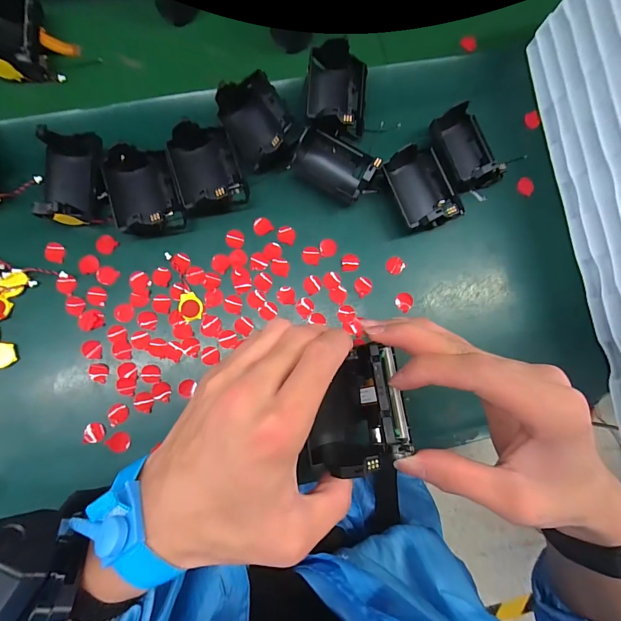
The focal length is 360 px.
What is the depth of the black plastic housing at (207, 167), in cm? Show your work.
Edge pixels: (186, 120), (221, 212)
Physical size ≈ 8.5 cm
Size in pixels = √((221 − 186)² + (212 − 120)²) = 98 px
Distance from the camera = focal length × physical size ÷ size in pixels = 360 × 8.5 ÷ 98 = 31.2 cm
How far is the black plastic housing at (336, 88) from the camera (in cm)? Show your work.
Edge pixels: (341, 38), (334, 134)
Physical size ≈ 8.7 cm
Size in pixels = √((341 − 334)² + (134 − 38)²) = 96 px
Distance from the camera = focal length × physical size ÷ size in pixels = 360 × 8.7 ÷ 96 = 32.6 cm
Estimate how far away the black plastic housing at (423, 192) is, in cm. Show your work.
Edge pixels: (404, 147), (440, 225)
Physical size ≈ 7.6 cm
Size in pixels = √((440 − 404)² + (225 − 147)²) = 86 px
Distance from the camera = focal length × physical size ÷ size in pixels = 360 × 7.6 ÷ 86 = 31.8 cm
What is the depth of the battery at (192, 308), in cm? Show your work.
Edge pixels: (190, 291), (190, 322)
Physical size ≈ 2.7 cm
Size in pixels = 322 − 291 = 31 px
Distance from the camera = focal length × physical size ÷ size in pixels = 360 × 2.7 ÷ 31 = 31.4 cm
